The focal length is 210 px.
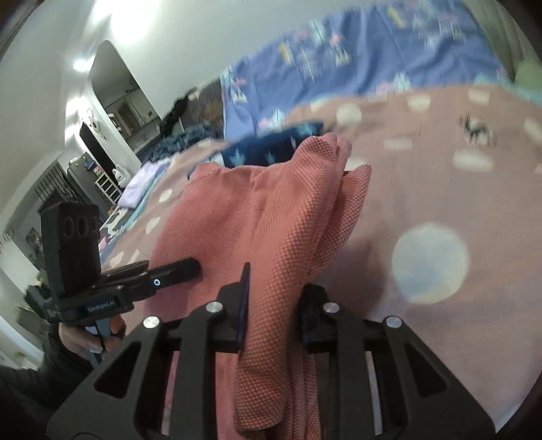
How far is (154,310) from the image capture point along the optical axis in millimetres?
155

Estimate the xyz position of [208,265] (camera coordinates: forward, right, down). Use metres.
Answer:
(0.175, -0.056, 0.045)

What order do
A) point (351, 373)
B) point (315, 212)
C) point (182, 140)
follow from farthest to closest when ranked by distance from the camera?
1. point (182, 140)
2. point (315, 212)
3. point (351, 373)

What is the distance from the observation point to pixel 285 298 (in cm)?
8.2

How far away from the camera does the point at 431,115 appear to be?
1.086 feet

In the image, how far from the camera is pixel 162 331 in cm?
6.2

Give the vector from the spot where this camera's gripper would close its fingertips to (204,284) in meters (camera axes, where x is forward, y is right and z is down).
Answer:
(0.039, -0.060, 0.025)

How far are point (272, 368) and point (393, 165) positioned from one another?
24.8cm

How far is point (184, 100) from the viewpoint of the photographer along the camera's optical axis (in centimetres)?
122.0

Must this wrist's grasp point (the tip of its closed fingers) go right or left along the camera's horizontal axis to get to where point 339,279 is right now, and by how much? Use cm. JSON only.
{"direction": "right", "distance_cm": 5.5}

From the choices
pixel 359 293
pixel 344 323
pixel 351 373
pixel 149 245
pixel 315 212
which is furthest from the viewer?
pixel 149 245

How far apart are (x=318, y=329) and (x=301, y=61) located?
1046 mm

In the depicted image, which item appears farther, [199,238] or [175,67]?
[175,67]

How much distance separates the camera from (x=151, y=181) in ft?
2.820

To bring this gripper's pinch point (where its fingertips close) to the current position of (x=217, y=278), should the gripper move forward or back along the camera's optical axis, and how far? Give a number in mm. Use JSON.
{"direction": "forward", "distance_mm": 34}

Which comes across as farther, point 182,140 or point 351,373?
point 182,140

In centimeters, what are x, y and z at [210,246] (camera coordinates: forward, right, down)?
(17.9, -5.4, 2.9)

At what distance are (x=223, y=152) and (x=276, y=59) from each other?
0.715 metres

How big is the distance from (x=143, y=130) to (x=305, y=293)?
13.691 ft

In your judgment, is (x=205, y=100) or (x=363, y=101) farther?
(x=205, y=100)

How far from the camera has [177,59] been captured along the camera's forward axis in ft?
3.855

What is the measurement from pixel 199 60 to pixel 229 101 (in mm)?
551

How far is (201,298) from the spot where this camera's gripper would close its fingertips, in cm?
7.5

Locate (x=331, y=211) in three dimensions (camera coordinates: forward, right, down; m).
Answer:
(0.109, 0.032, -0.001)

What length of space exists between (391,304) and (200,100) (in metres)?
1.445

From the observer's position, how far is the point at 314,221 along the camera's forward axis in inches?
3.80

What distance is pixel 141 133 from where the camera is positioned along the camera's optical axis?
310.3 cm
